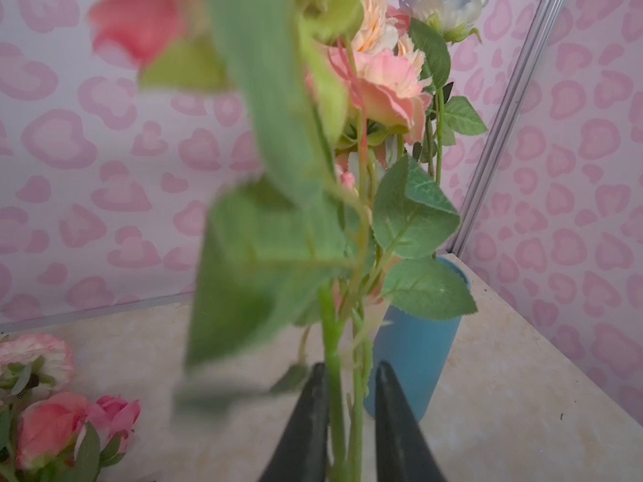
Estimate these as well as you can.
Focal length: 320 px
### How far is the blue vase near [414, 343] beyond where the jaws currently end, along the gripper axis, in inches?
7.7

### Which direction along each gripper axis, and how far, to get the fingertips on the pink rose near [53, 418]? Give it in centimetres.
29.7 left, 24.3 down, 13.6 forward

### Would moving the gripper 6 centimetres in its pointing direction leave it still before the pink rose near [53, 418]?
Yes.

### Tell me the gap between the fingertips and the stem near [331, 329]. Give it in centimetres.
1.6

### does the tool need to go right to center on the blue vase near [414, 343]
Yes.

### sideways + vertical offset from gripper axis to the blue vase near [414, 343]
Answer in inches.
3.0 right, 8.6 down

